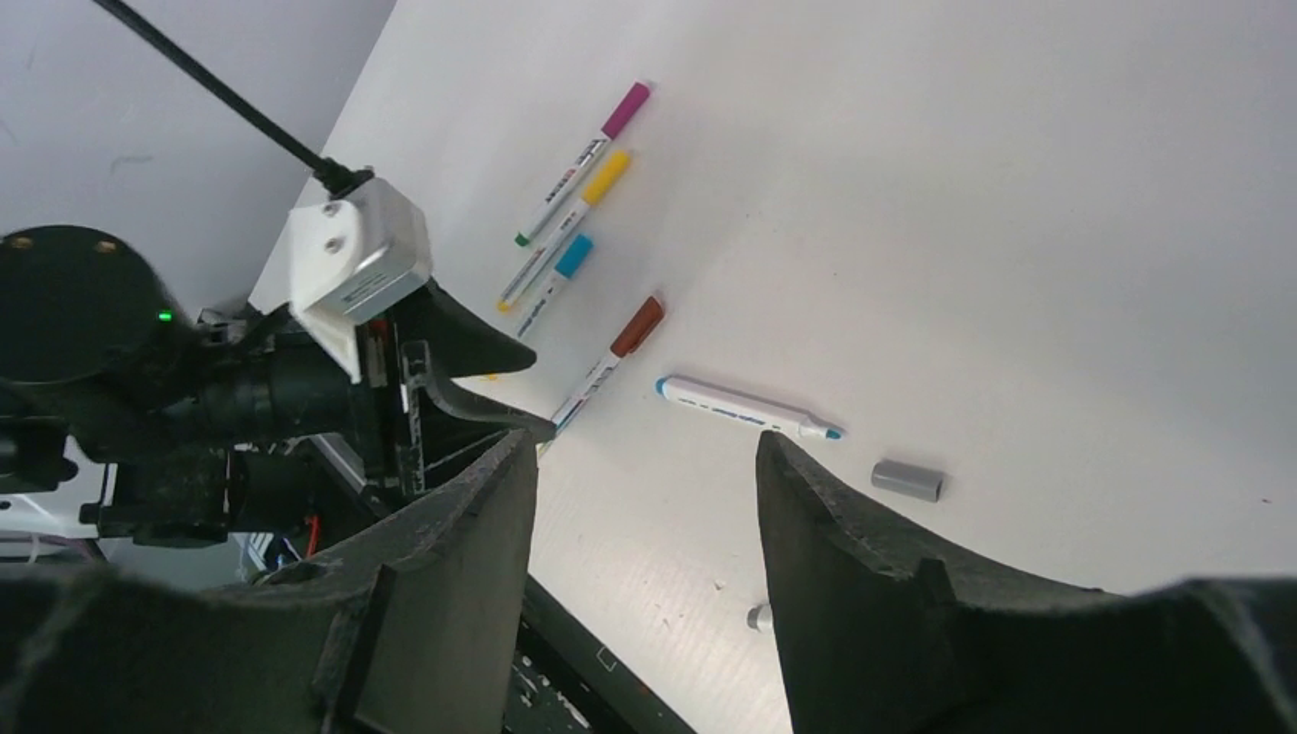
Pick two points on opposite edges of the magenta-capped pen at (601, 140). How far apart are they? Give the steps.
Real size: about 14.2 cm
Endpoints: (519, 243), (646, 84)
Size in pixels = sqrt((646 - 519)^2 + (243 - 84)^2) = 203 px
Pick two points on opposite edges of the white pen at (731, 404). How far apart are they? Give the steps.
Real size: about 11.2 cm
Endpoints: (656, 384), (842, 436)
Size in pixels = sqrt((842 - 656)^2 + (436 - 384)^2) = 193 px
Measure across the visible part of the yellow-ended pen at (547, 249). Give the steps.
Real size: about 14.1 cm
Endpoints: (501, 309), (625, 152)
Size in pixels = sqrt((625 - 501)^2 + (309 - 152)^2) = 200 px
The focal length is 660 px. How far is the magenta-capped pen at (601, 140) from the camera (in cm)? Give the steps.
Depth = focal length * real size / size in pixels = 660 * 14.2 / 203 = 46.2 cm
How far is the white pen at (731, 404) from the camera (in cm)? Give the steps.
Depth = focal length * real size / size in pixels = 660 * 11.2 / 193 = 38.3 cm
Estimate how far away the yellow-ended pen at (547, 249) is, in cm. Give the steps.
Depth = focal length * real size / size in pixels = 660 * 14.1 / 200 = 46.5 cm
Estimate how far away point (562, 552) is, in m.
0.410
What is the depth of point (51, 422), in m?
0.267
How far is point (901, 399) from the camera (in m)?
0.326
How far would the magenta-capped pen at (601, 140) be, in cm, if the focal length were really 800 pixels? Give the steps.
Depth = focal length * real size / size in pixels = 800 * 14.2 / 203 = 56.0 cm
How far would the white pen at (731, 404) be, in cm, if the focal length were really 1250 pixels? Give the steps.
Depth = focal length * real size / size in pixels = 1250 * 11.2 / 193 = 72.5 cm
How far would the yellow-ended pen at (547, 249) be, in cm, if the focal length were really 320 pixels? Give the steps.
Depth = focal length * real size / size in pixels = 320 * 14.1 / 200 = 22.6 cm
